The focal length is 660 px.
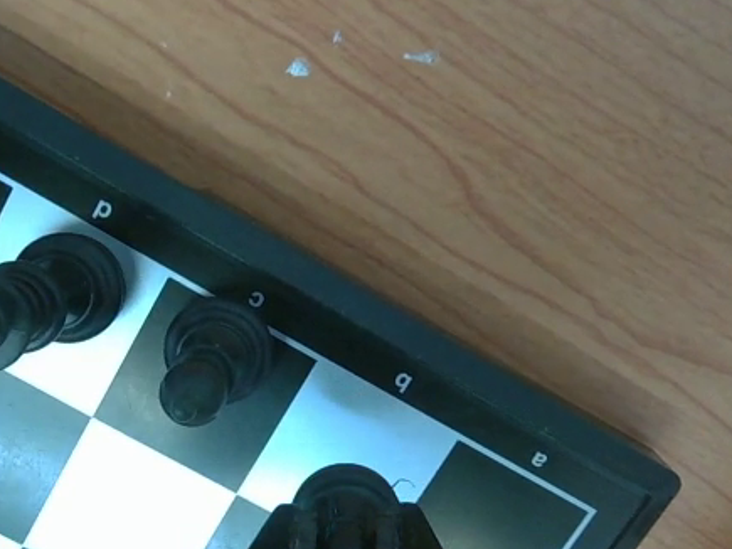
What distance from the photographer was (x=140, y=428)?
123 mm

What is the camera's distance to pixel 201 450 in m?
0.124

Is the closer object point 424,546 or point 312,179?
point 424,546

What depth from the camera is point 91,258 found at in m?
0.110

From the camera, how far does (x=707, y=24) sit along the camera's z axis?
13.4cm

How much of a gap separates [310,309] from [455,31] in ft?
0.202

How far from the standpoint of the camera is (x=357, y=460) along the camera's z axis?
126mm

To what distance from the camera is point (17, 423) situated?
0.121 metres

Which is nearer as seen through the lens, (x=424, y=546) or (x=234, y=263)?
(x=424, y=546)

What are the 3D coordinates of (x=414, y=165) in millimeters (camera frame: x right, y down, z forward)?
(10, -22, 135)

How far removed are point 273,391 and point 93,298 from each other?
3.6 cm

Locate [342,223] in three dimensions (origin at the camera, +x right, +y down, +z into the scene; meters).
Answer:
(-0.005, -0.010, 0.136)

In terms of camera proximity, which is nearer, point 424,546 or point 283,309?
point 424,546

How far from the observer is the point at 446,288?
0.456 ft

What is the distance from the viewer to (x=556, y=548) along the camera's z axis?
13.1 centimetres

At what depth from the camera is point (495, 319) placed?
0.461ft

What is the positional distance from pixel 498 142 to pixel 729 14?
5.1cm

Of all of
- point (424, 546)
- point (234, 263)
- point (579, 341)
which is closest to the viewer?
point (424, 546)

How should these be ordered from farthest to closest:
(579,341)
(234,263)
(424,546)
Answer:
(579,341)
(234,263)
(424,546)

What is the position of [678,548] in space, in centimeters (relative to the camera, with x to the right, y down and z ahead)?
(7.2, 6.3, 15.1)

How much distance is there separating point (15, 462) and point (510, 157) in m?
0.114

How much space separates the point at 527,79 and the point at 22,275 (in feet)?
0.324

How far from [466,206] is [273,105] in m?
0.044
